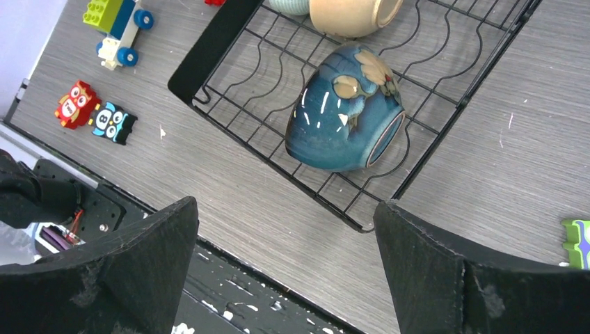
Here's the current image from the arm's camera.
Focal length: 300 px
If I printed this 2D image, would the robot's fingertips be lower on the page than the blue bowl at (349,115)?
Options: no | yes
yes
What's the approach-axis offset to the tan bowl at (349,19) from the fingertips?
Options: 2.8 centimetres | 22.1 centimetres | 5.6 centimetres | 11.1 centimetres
22.1 centimetres
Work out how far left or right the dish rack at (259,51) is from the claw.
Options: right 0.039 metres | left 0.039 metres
left 0.039 metres
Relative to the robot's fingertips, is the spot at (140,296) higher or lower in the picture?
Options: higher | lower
lower
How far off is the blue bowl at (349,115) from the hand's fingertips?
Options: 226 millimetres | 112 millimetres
112 millimetres
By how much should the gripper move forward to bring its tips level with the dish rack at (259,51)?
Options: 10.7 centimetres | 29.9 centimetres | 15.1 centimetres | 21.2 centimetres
29.9 centimetres
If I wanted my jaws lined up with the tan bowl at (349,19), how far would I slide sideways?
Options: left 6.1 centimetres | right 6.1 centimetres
right 6.1 centimetres
